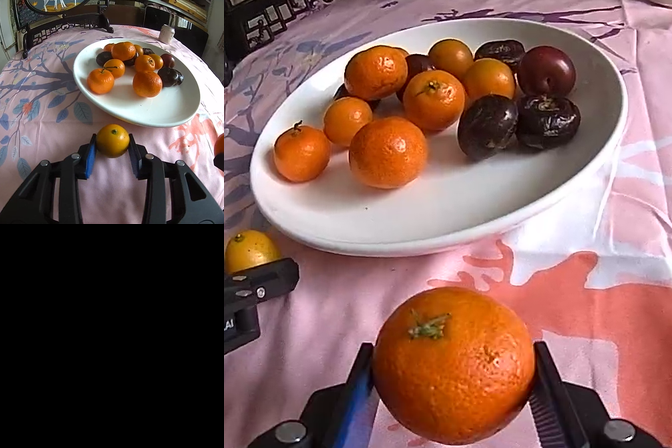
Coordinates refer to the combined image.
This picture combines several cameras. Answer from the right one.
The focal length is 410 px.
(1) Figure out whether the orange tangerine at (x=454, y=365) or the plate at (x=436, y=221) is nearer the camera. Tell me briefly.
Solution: The orange tangerine.
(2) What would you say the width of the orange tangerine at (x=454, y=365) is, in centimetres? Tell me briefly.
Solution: Probably around 4.3 centimeters.
